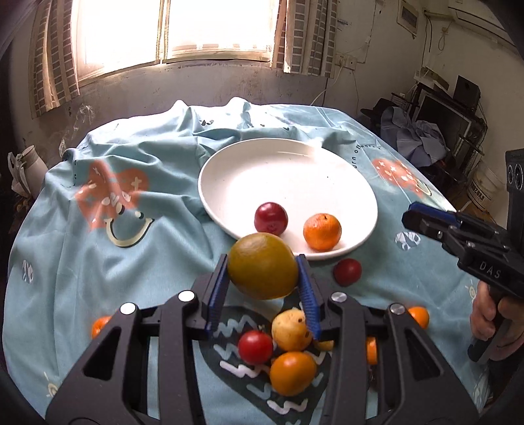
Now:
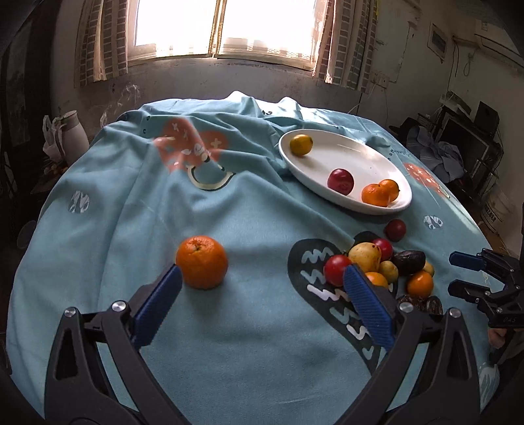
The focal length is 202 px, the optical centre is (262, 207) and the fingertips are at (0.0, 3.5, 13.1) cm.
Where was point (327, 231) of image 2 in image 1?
[245, 298]
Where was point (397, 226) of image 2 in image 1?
[348, 268]
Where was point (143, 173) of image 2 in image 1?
[67, 237]
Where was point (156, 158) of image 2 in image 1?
[77, 216]
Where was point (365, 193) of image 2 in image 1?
[307, 228]
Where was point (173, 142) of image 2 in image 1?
[94, 190]
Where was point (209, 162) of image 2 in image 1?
[124, 213]
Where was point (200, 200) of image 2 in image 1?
[114, 264]
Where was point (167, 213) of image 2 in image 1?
[83, 287]
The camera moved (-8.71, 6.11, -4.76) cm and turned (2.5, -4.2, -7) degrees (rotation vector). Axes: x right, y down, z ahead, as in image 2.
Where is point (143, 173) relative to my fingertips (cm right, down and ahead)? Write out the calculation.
Same point in image 1: (67, 237)
Lens distortion: too large to triangulate
Depth by eye ≈ 22.9 cm
Right of the camera ≈ -15.6 cm
Down from the camera ≈ -4.4 cm
From the fingertips = (right, down, depth) - fingertips = (-15.6, -4.4, 22.9) - (0.0, 3.5, 13.1) = (-15.6, -7.9, 9.8) cm
Between the fingers? no
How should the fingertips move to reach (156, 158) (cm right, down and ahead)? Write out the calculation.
Same point in image 1: (77, 216)
Lens distortion: too large to triangulate
Depth by eye ≈ 25.1 cm
Right of the camera ≈ -14.9 cm
Down from the camera ≈ -6.9 cm
From the fingertips = (right, down, depth) - fingertips = (-14.9, -6.9, 25.1) - (0.0, 3.5, 13.1) = (-14.9, -10.4, 12.0) cm
Between the fingers? no
